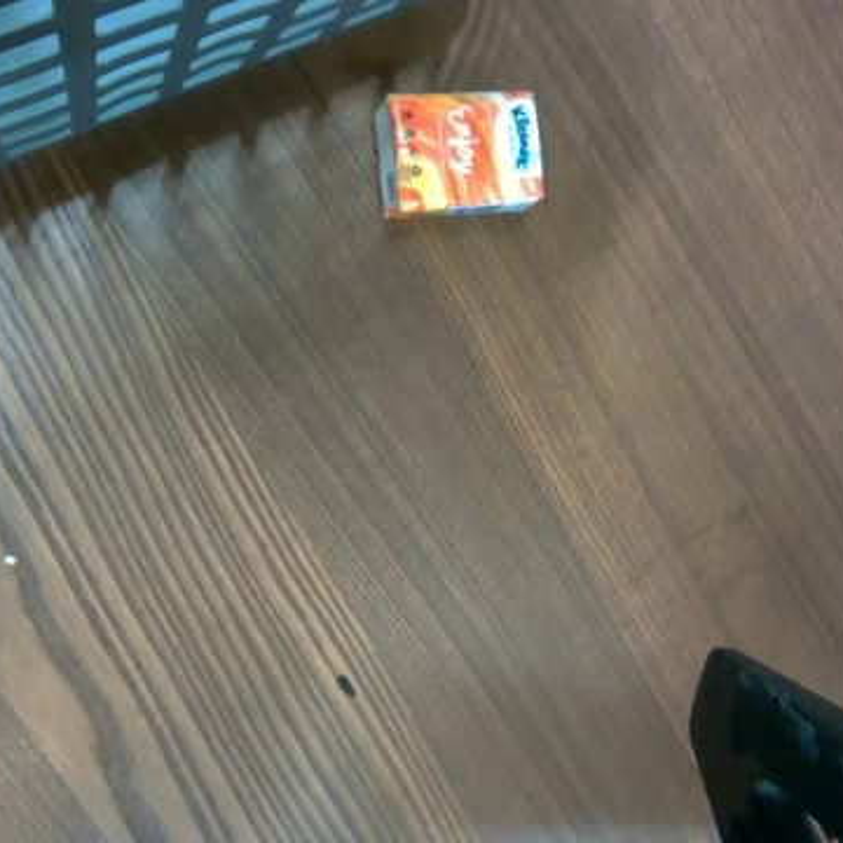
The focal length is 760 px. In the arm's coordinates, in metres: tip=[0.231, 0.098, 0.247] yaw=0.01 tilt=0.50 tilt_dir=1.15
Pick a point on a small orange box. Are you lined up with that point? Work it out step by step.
Small orange box: pixel (457, 139)
Going straight down, the gripper lands at: (185, 494)
Error right in the image ≈ 0.119 m
Error up in the image ≈ 0.163 m
Image right, in the arm's axes = (cos(yaw), sin(yaw)) = (cos(0.01), sin(0.01)) = (1.000, 0.010)
Image up, in the arm's axes = (-sin(yaw), cos(yaw)) = (-0.010, 1.000)
Move = error right × image right + error up × image up = 0.119 × (1.000, 0.010) + 0.163 × (-0.010, 1.000) = (0.117, 0.164) m
Target = tip + move = (0.231, 0.098) + (0.117, 0.164) = (0.348, 0.262) m
Distance to move = √(0.117² + 0.164²) = 0.201 m
Lined up (within 0.02 m)? 0.201 ≥ 0.02, so no
